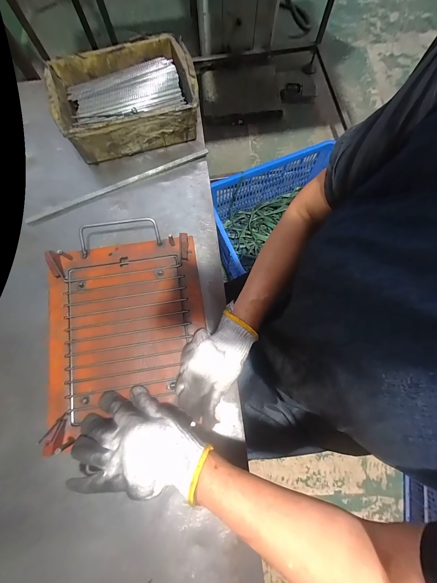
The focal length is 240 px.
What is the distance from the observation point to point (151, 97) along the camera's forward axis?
0.459 meters

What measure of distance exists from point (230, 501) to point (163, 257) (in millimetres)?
342

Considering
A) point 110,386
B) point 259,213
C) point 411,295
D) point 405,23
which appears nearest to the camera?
point 411,295

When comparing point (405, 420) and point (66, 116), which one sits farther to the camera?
point (66, 116)

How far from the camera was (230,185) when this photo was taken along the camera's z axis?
3.199 feet

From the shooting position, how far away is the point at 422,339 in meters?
0.168

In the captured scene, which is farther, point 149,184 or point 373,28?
point 373,28

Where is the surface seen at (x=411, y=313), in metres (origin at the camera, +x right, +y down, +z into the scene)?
(0.138, 0.016, 0.172)

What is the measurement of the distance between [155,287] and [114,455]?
0.234m

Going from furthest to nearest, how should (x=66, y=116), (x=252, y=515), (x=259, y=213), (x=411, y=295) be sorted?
(x=259, y=213), (x=66, y=116), (x=252, y=515), (x=411, y=295)

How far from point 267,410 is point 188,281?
31.0 centimetres

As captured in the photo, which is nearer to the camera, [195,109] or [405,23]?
[195,109]

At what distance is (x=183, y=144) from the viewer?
19.01 inches

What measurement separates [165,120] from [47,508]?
635mm

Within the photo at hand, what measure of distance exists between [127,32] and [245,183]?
1146 mm

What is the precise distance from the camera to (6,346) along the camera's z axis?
15.16 inches

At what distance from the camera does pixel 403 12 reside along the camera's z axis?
51.16 inches

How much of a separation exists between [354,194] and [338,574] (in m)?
0.337

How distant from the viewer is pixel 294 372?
1.091 feet

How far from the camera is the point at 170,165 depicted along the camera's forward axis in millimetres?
463

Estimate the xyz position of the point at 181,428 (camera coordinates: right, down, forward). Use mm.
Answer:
(-47, 173, 303)

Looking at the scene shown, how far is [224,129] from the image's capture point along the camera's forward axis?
4.311 feet

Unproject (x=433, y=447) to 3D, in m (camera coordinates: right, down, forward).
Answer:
(0.152, 0.110, 0.170)
